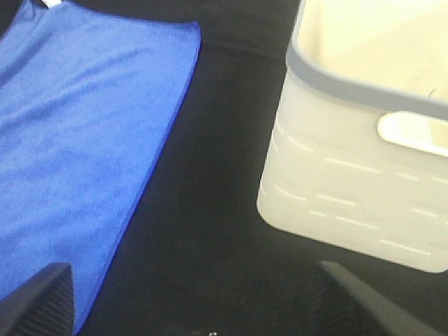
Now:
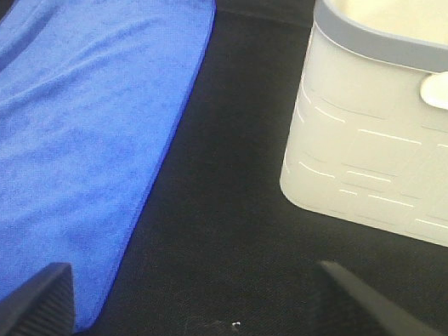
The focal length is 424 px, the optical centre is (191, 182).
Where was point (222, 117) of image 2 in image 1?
[204, 142]
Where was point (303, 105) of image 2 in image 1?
[277, 135]
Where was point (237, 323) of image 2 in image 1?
[214, 334]
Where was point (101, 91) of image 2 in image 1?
[91, 114]
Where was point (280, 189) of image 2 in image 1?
[257, 210]
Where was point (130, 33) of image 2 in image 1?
[120, 60]
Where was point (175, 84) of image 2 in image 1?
[161, 109]
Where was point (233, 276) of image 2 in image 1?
[211, 291]
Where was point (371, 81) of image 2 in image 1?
[335, 116]
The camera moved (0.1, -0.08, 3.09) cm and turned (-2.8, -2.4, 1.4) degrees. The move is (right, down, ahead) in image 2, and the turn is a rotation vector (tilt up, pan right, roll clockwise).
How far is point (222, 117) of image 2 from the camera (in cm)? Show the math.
Match in image 1: (204, 142)
Lens distortion: small
Corrected for the turn = (204, 142) rotated by (2.8, 2.4, -1.4) degrees = (221, 120)
Disparity in y = 120 − 117 = 3 px, too small to triangulate
Depth ≈ 51.4 cm
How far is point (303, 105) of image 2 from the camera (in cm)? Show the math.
Match in image 1: (277, 135)
Lens distortion: small
Corrected for the turn = (277, 135) rotated by (2.8, 2.4, -1.4) degrees = (295, 111)
Disparity in x = 295 − 303 = -8 px, too small to triangulate
Depth ≈ 34.8 cm
